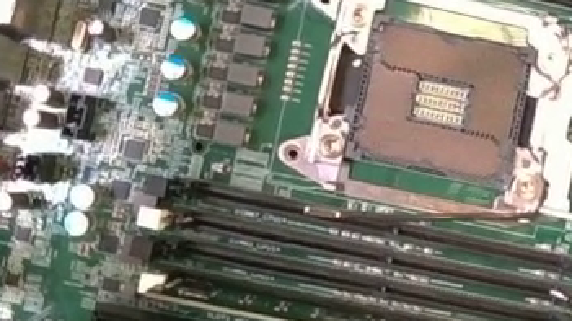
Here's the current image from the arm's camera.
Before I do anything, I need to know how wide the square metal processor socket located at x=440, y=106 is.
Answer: about 5.7 centimetres
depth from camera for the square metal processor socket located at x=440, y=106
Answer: about 22.8 centimetres
